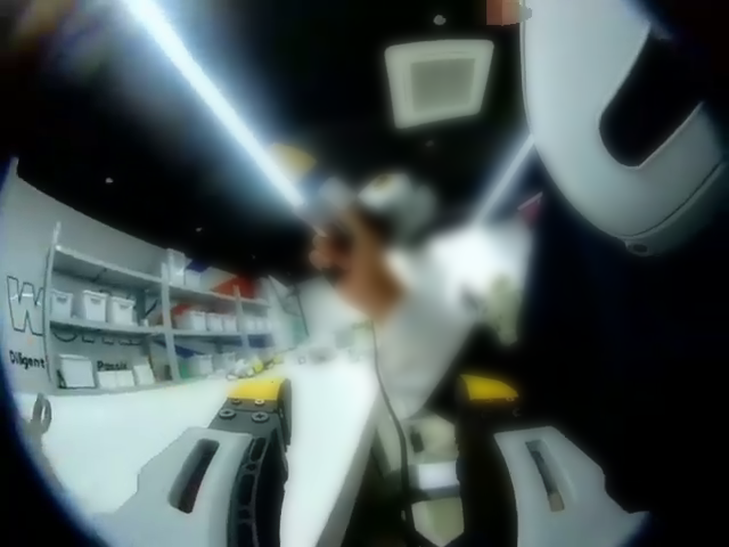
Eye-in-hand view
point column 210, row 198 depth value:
249 cm
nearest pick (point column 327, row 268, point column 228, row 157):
Point column 327, row 268
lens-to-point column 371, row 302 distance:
27 cm
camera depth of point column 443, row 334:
20 cm
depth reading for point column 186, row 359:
231 cm
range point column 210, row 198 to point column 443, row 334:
325 cm
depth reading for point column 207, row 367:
240 cm
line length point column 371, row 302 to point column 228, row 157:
265 cm
